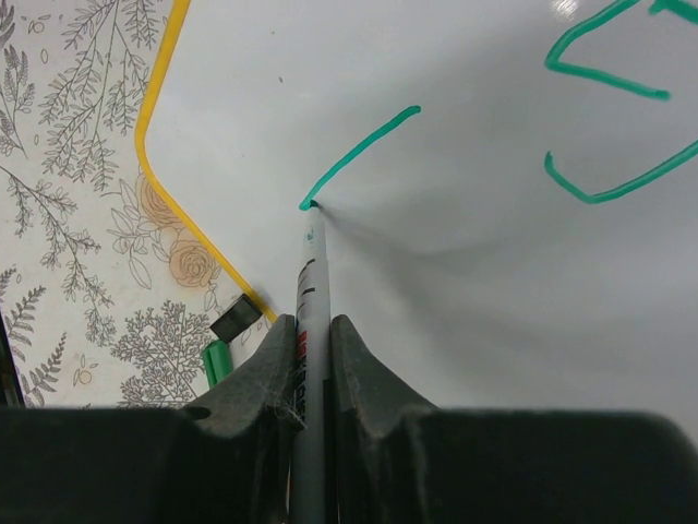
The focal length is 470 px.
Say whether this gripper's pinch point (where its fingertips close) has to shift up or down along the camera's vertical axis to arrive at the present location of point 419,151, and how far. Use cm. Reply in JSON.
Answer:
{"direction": "up", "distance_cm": 5.5}

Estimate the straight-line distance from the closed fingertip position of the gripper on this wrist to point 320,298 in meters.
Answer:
0.012

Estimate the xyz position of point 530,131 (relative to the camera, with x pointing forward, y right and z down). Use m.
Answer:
(0.132, 0.049, -0.035)

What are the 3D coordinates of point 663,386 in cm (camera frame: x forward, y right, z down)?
(14.9, 9.6, 3.8)

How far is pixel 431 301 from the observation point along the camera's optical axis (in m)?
0.180

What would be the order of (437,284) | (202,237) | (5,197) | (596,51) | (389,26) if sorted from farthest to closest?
(5,197) → (202,237) → (437,284) → (389,26) → (596,51)

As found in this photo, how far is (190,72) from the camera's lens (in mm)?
181

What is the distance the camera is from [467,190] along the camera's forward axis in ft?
0.492

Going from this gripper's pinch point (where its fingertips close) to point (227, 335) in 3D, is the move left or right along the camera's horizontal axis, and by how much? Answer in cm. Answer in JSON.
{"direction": "left", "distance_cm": 5.1}

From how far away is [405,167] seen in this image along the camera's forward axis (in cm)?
15.7

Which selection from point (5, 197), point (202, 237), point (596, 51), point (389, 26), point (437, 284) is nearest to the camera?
point (596, 51)

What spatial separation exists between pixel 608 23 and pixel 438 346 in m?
0.119

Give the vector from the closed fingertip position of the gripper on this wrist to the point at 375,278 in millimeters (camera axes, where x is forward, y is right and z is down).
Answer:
(40, 21, -13)

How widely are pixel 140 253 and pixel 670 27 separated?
0.247m

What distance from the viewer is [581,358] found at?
6.24 inches

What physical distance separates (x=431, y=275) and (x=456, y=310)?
0.053 feet

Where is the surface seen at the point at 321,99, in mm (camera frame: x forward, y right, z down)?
(160, -10, -55)

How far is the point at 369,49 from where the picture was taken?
143mm

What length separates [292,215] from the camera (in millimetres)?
194

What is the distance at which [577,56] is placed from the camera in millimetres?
118

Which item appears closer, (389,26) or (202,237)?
(389,26)

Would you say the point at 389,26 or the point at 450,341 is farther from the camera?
the point at 450,341

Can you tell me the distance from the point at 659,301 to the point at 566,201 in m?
0.038

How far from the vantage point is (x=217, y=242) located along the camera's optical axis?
228mm

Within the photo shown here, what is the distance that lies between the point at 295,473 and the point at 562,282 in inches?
3.99

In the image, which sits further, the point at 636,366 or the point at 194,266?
the point at 194,266

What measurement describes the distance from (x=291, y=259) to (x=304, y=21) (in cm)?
9.6
